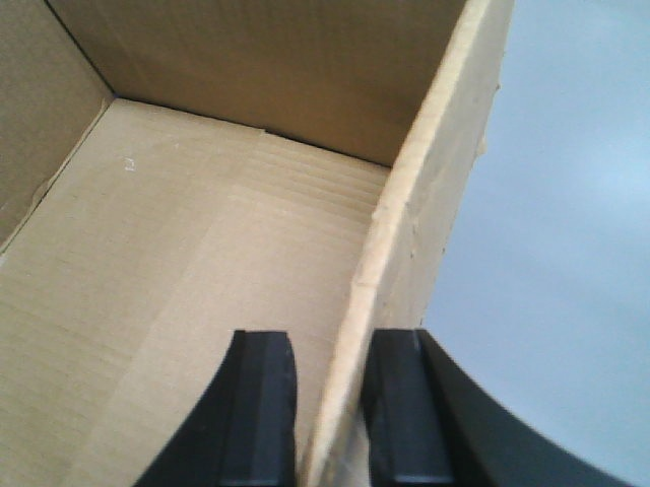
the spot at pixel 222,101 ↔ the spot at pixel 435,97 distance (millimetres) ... 261
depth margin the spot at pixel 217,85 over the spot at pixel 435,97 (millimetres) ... 221
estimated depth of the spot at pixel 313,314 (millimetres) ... 293
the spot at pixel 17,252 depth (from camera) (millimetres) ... 336
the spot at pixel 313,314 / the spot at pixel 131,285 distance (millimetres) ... 118
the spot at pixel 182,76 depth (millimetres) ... 338
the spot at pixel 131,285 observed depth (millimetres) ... 317
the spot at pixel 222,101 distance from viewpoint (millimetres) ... 347
